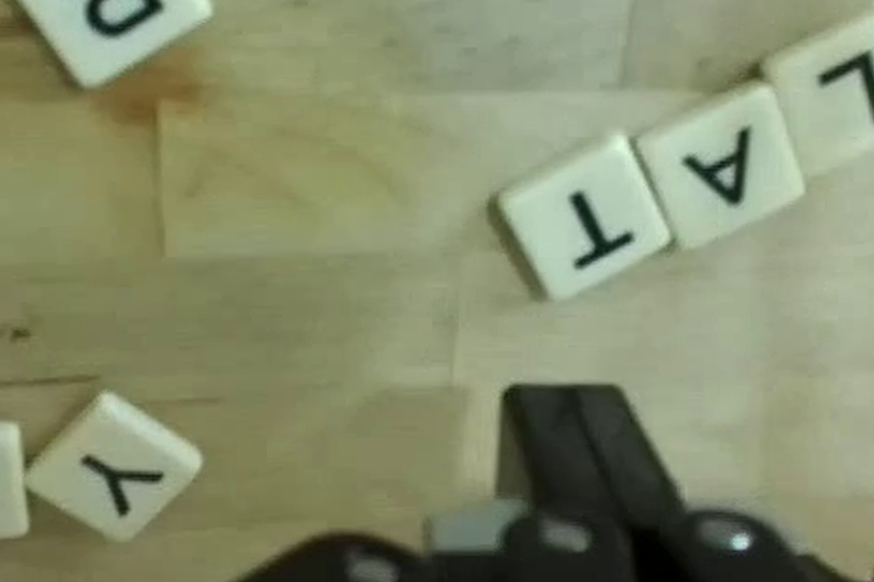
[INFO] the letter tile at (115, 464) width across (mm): 19
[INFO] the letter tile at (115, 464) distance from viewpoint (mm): 198
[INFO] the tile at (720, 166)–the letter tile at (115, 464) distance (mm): 94
